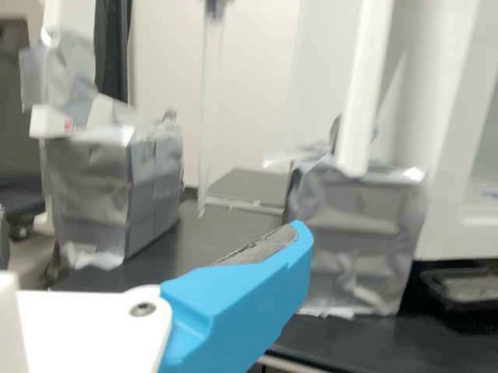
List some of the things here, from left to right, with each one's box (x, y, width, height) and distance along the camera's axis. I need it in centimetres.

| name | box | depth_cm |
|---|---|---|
| silver duct-taped box | [19, 30, 164, 239] | 30.4 |
| clear plastic tube | [198, 0, 26, 217] | 25.8 |
| silver duct-taped box | [286, 154, 138, 161] | 25.5 |
| white pole | [337, 0, 58, 178] | 23.9 |
| black plastic tray | [419, 268, 79, 44] | 26.7 |

